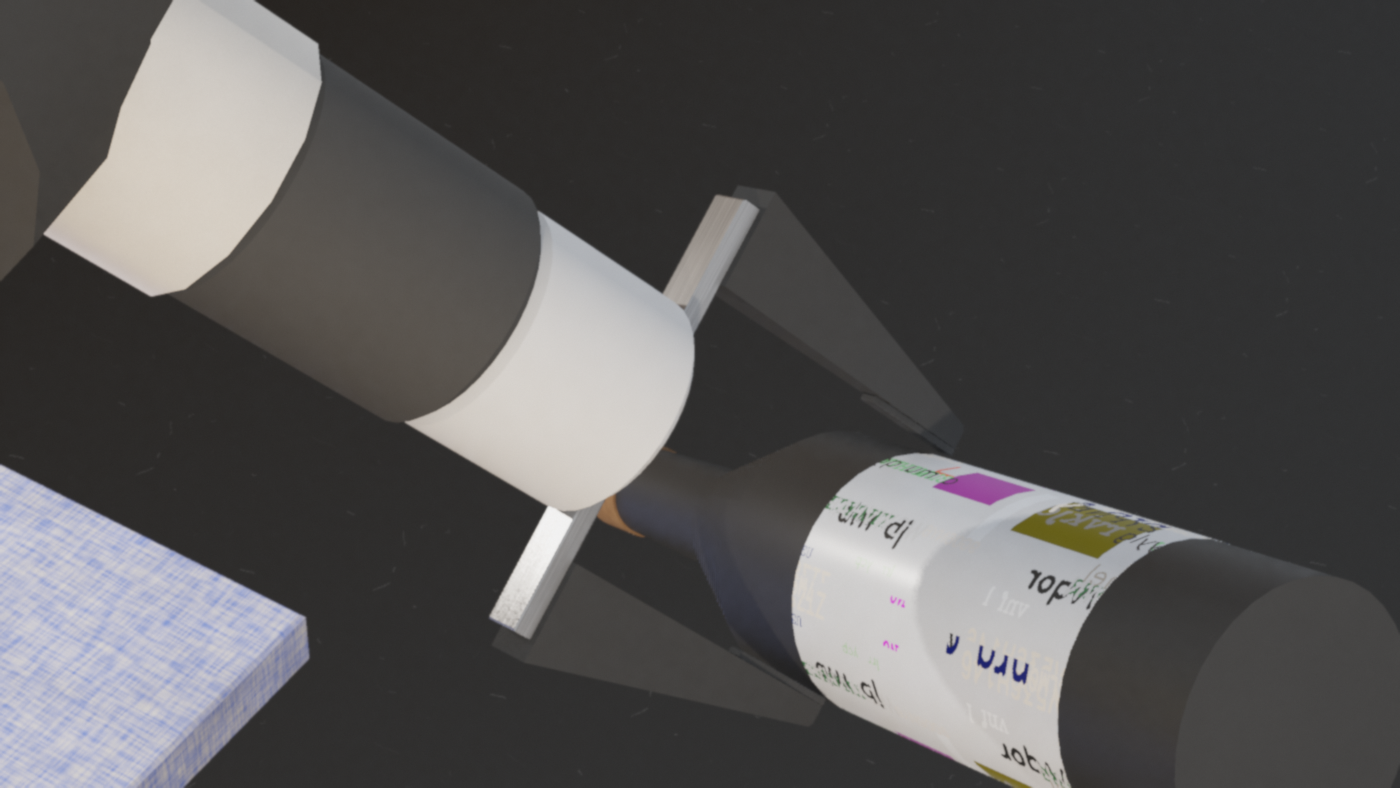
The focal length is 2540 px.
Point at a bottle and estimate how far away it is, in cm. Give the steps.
Location: (1031, 621)
Edge pixels: (961, 762), (1044, 488)
Span in the image = √((1044 − 961)² + (762 − 488)²) = 286 px
True span ≈ 7.4 cm
Depth = focal length × true span / span in the image = 2540 × 7.4 / 286 = 65.7 cm
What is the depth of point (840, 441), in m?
0.723
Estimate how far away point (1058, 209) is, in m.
2.601
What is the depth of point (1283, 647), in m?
0.581
